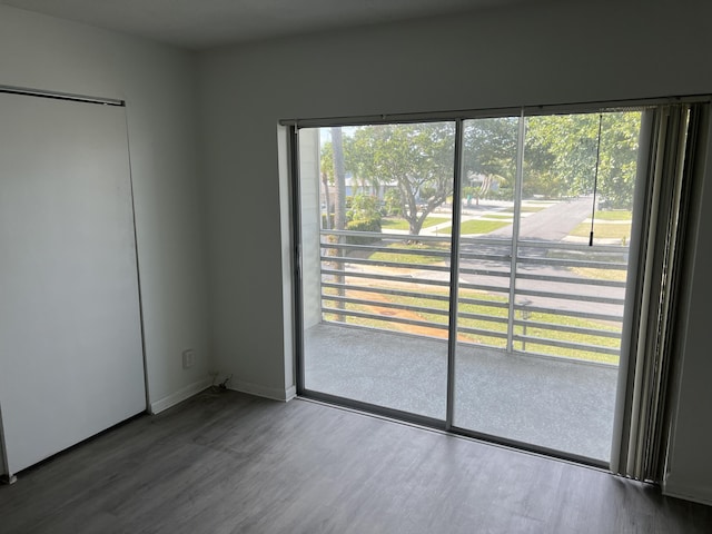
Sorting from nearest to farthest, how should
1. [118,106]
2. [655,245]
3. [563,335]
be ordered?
1. [655,245]
2. [118,106]
3. [563,335]

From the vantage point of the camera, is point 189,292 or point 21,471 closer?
point 21,471

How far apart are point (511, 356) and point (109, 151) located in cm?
311

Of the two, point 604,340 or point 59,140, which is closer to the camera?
point 59,140

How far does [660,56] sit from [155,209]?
3.06 metres

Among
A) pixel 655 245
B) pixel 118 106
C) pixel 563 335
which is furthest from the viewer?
pixel 563 335

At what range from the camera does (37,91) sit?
104 inches

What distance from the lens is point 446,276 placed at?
3.32 m

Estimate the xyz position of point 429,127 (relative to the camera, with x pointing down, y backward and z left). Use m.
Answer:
(-0.87, -3.09, -0.46)

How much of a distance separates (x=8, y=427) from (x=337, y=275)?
2.19m

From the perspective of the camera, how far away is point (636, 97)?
2.40m

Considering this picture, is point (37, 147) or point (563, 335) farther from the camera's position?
point (563, 335)

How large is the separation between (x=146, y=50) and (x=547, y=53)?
2.47 metres

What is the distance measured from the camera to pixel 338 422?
3377mm

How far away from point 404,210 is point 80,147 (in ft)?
6.61

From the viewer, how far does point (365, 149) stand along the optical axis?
334 centimetres

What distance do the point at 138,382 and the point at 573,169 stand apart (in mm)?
3192

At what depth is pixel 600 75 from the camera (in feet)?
8.07

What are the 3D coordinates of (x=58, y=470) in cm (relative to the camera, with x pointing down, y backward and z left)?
(116, -282, 170)

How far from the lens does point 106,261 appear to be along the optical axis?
3092 mm

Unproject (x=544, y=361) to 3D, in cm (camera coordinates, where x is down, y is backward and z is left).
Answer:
(71, -371, -142)

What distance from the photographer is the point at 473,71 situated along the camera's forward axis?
2.73m

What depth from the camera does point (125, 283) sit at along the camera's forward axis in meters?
3.23
